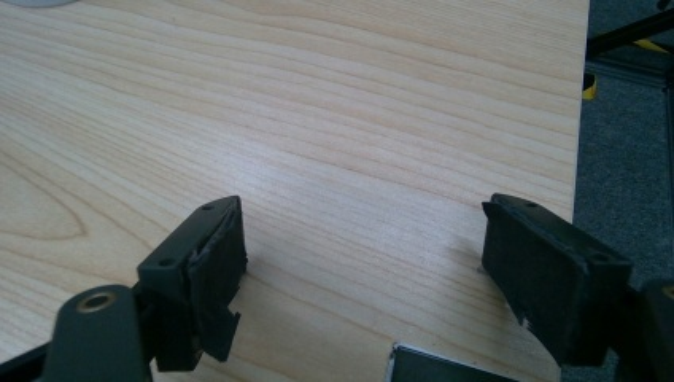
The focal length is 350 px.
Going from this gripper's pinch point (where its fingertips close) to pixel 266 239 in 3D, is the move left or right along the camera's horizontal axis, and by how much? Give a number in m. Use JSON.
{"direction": "left", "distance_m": 0.031}

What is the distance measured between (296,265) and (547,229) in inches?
2.61

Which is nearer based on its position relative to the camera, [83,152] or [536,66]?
[83,152]

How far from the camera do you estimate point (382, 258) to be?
0.105 meters

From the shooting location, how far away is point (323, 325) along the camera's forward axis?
9.6 cm

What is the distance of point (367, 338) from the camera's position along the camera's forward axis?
0.309ft

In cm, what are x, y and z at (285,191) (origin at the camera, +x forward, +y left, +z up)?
(11.7, 1.7, 0.0)

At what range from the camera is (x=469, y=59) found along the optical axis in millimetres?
149

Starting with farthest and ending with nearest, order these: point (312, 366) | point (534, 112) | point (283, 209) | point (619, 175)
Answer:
point (619, 175) > point (534, 112) > point (283, 209) > point (312, 366)

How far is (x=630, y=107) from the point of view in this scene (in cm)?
104.3

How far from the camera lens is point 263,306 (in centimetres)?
9.8

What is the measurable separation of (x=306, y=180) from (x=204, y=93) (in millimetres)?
59

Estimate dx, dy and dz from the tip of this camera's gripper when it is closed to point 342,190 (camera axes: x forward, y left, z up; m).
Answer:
(0.005, 0.007, 0.009)

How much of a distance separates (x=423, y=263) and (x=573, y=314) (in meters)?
0.045

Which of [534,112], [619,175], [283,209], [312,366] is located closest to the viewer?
[312,366]

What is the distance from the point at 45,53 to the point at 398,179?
0.163m

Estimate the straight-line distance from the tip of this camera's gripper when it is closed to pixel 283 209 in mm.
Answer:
26

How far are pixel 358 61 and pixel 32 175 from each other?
0.129 metres

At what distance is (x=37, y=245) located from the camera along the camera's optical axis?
0.107 metres

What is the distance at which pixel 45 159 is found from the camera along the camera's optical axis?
0.123 m

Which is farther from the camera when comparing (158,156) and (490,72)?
(490,72)

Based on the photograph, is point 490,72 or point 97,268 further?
point 490,72

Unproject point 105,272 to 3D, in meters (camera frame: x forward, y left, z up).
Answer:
(0.103, 0.069, -0.024)

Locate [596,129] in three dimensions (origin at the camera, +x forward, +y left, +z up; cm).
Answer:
(100.1, -76.4, 18.2)

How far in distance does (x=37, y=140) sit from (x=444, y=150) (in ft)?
0.493

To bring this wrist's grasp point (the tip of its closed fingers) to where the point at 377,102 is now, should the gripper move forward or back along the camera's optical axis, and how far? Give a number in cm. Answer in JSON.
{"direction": "forward", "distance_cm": 2.4}

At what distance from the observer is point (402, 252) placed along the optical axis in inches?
4.18
